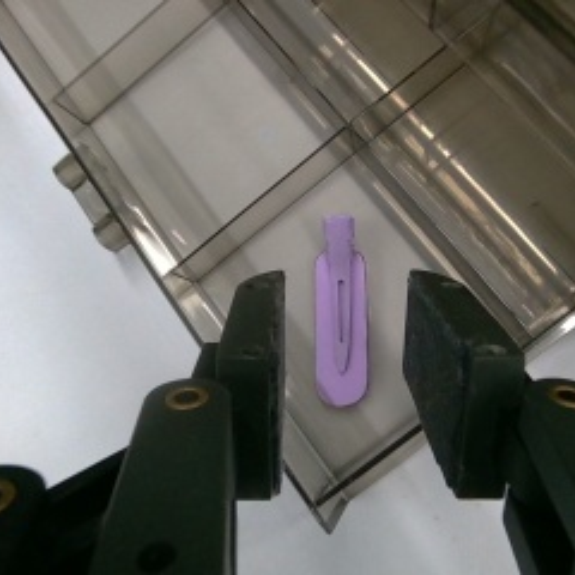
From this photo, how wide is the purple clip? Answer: 14 millimeters
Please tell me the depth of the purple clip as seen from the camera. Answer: 149 millimeters
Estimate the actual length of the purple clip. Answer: 53 millimeters
